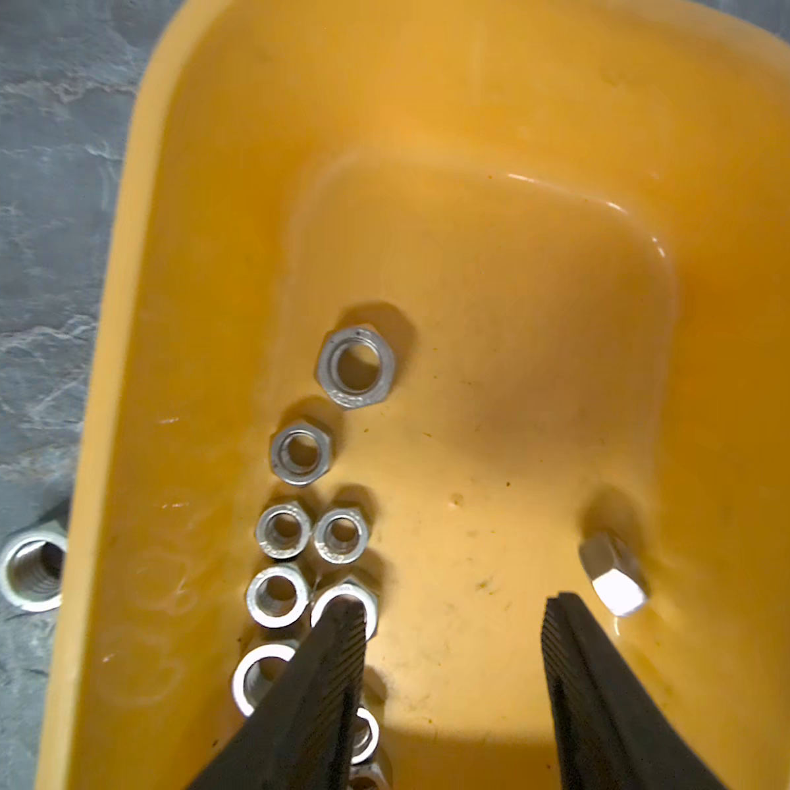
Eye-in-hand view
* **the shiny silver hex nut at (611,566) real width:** 1.7 centimetres
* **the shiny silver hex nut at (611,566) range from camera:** 14.7 centimetres
